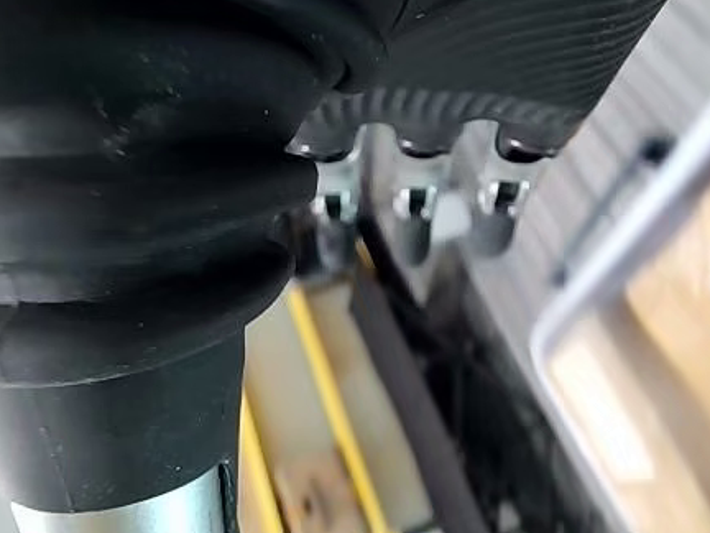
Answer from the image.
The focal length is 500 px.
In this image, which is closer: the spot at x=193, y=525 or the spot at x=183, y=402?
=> The spot at x=183, y=402
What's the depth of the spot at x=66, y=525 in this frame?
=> 86 mm
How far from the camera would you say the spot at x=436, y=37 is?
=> 82 mm
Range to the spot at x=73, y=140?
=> 53 mm
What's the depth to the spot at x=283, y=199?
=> 71 mm
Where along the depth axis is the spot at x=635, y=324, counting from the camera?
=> 301 mm
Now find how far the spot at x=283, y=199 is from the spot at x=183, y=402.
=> 37 mm
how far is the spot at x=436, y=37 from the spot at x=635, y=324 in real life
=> 278 mm
